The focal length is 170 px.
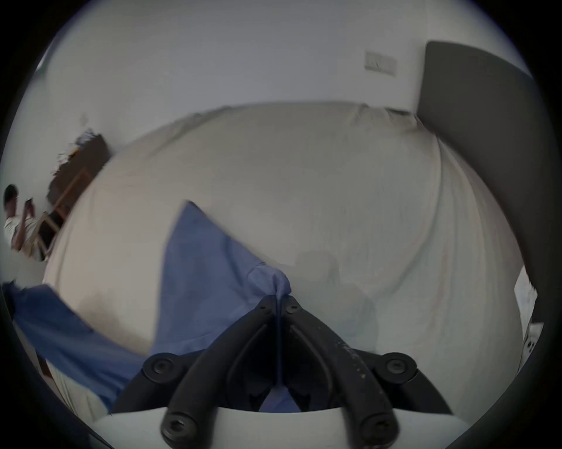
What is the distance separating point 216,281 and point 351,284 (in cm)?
15.9

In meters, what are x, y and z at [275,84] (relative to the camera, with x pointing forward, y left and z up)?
(0.619, 0.026, 0.685)

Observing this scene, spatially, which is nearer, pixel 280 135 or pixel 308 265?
pixel 308 265

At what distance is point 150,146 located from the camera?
0.674 meters

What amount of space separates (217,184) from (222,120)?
0.549 m

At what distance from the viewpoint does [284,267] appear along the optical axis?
0.207 metres

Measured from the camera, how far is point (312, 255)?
0.214 meters

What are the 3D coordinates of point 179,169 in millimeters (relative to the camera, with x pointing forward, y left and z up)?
(407, 294, 160)

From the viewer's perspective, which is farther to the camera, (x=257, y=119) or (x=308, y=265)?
(x=257, y=119)

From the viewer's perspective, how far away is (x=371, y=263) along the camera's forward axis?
19.5 cm

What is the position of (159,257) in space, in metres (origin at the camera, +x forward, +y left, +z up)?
(0.232, 0.208, -0.055)

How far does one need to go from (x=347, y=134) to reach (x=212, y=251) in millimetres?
492

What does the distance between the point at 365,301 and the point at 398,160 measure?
0.370 metres

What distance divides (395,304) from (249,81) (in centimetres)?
97.0

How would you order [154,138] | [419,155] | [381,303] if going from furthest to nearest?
[154,138]
[419,155]
[381,303]

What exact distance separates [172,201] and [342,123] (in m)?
0.588

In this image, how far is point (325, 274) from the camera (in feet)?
0.640

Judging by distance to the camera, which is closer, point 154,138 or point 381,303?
point 381,303

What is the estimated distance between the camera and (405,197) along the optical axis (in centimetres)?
25.8

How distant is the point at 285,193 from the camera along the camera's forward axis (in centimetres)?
29.0

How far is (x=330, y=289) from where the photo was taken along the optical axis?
18.3cm

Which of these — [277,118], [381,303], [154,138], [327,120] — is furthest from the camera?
[154,138]

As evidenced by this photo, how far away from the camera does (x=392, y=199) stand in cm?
25.8
